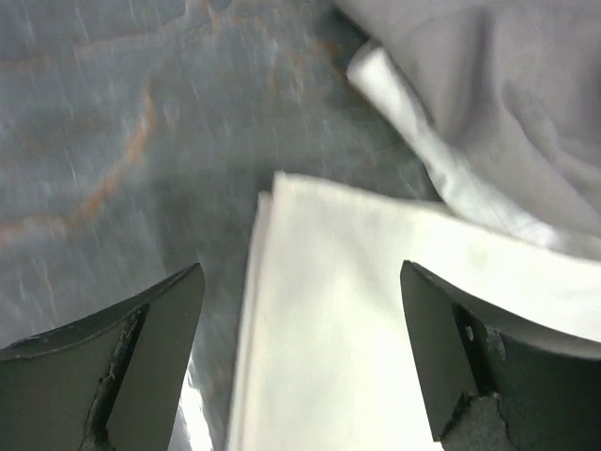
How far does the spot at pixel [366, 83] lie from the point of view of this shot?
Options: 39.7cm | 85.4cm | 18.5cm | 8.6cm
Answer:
18.5cm
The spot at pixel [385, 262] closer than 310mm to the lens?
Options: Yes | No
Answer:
Yes
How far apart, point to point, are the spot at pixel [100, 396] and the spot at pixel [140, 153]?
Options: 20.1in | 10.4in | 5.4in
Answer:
5.4in
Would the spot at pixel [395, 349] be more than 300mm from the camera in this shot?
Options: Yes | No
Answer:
No
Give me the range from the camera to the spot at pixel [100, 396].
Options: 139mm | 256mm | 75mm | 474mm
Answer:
75mm
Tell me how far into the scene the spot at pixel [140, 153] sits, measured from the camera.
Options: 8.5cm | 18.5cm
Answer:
18.5cm
